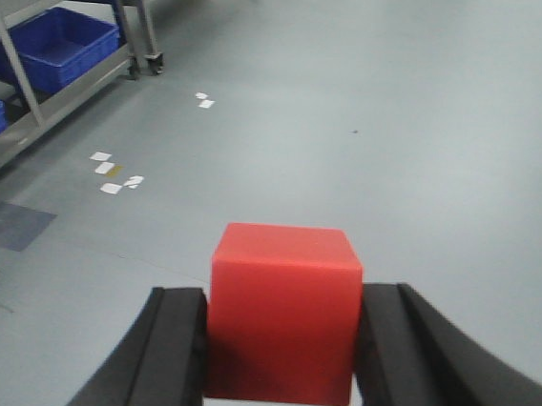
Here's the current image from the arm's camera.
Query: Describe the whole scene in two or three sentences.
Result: The view looks down at a mostly empty, shiny grey floor, with a red object between two dark gripper fingers at the bottom. A metal rack on casters with blue bins stands in the upper left. A few small white and brownish patches are on the floor near it.
Query: Which one is closer up, the floor @ x=432, y=149 or the red block @ x=286, y=321?
Result: red block
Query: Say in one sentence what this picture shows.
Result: A dark gripper holds a red, box-like object above a smooth grey floor, with a metal rack on wheels in the upper left.
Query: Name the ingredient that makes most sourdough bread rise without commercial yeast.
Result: A sourdough starter
Query: dist the point at x=137, y=109 to the point at x=77, y=240? Measure in m. Just the number.
Result: 0.80
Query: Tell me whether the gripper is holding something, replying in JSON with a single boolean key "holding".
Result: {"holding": true}
